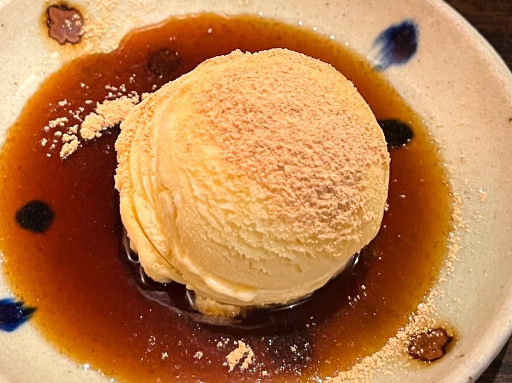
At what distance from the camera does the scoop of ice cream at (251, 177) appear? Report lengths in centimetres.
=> The camera is 24.5 centimetres from the scoop of ice cream at (251, 177).
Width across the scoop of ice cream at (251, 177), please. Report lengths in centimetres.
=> About 6.2 centimetres.
